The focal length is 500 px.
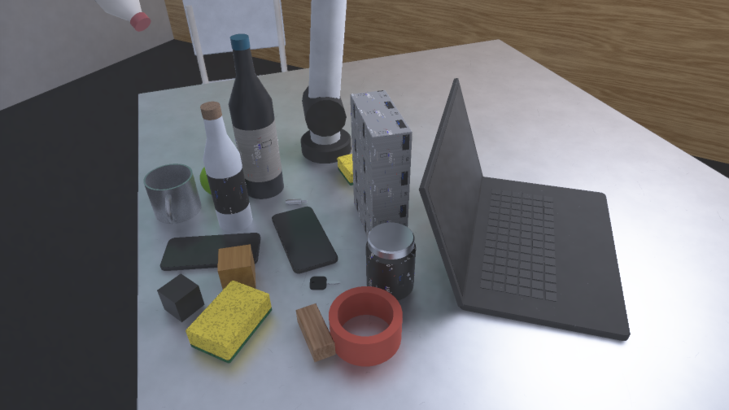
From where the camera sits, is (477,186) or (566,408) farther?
(477,186)

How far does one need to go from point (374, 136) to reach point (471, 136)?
0.295m

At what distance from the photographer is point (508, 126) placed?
3.866 ft

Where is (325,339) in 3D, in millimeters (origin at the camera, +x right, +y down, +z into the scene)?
(-52, 180, 671)

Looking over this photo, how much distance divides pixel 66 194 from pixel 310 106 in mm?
2043

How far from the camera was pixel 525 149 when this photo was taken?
1.097 meters

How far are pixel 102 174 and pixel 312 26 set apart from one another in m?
2.133

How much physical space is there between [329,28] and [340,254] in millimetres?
411

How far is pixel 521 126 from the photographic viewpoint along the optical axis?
1.177m

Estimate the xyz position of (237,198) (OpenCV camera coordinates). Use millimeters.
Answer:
(-216, -12, 856)

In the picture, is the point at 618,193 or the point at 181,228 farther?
the point at 618,193

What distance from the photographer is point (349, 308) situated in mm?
719

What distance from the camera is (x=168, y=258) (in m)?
0.830

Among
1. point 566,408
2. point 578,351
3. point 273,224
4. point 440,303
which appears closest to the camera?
point 566,408

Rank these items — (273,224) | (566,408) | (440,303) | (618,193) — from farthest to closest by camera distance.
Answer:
(618,193) > (273,224) > (440,303) > (566,408)

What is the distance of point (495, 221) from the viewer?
2.899 ft

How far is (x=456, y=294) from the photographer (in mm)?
725

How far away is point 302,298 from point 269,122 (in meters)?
0.321

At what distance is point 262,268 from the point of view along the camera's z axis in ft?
2.690

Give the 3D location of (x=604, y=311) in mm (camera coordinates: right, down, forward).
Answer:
(346, 153, 723)

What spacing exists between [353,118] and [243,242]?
0.924 ft

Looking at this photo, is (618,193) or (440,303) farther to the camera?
(618,193)

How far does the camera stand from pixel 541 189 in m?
0.958
